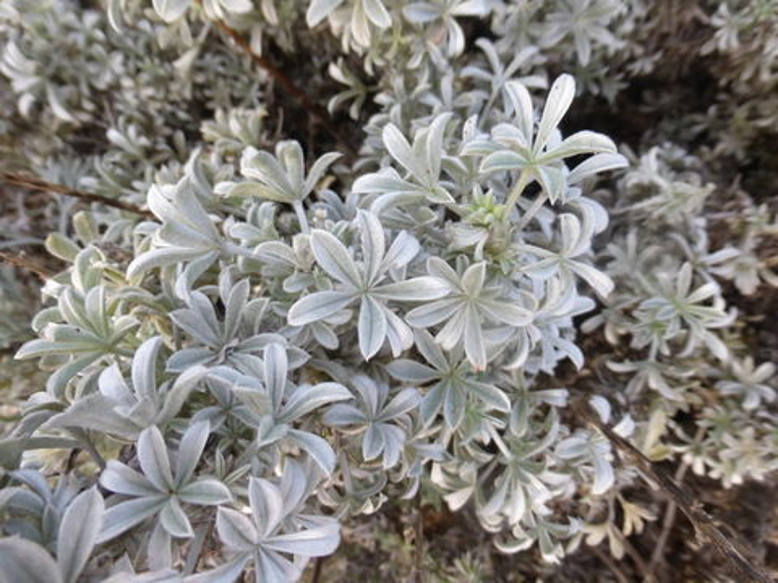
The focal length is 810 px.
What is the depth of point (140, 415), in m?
0.21
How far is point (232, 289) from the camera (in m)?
0.24
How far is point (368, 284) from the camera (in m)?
0.24
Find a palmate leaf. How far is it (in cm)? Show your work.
Location: (367, 285)
Edge pixels: (312, 243), (412, 337)
Span in the image = √((412 - 312)² + (337 - 243)²) = 137 px
True span ≈ 4.0 cm
Distance from the camera = focal length · true span / span in the image = 810 · 4.0 / 137 = 23.6 cm
